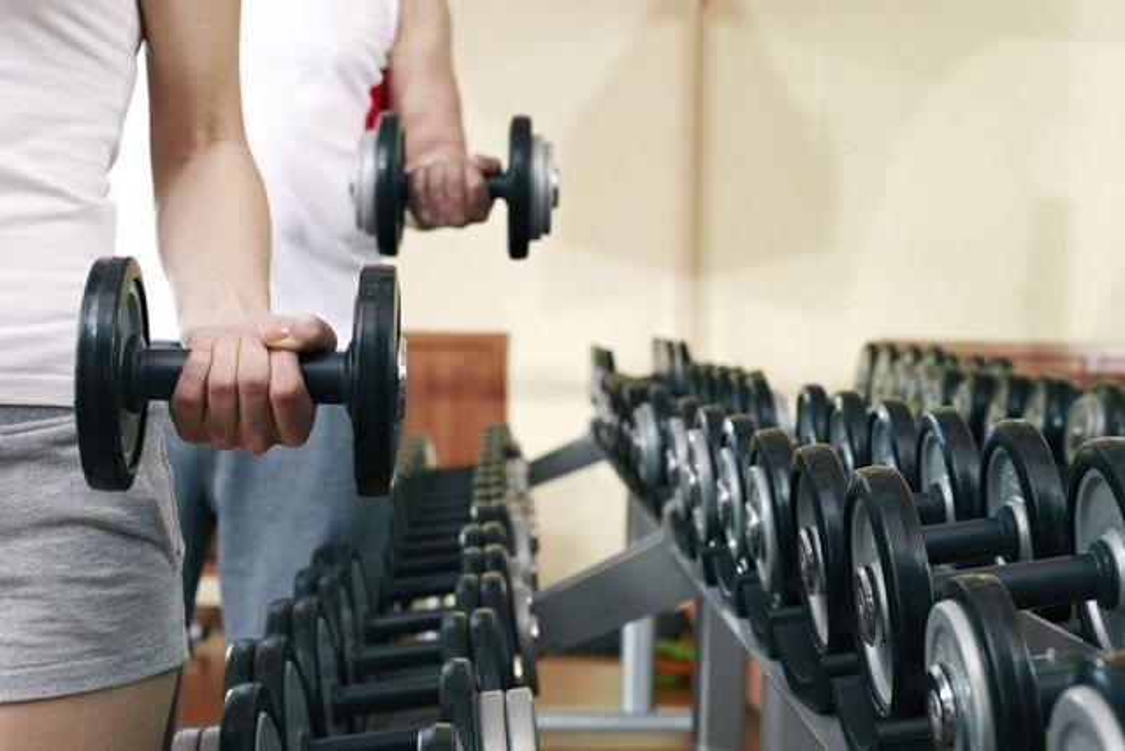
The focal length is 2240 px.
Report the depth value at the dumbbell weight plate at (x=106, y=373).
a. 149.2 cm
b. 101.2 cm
a
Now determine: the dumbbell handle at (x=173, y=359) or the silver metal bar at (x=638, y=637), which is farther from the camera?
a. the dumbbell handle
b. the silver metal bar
b
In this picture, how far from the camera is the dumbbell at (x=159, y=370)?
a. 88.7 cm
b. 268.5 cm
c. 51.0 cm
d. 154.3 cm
d
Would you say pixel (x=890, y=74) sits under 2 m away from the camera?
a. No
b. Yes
a
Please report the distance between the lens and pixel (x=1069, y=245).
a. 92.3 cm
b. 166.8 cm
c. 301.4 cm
c
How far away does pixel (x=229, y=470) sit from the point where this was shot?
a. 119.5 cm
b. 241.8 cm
b
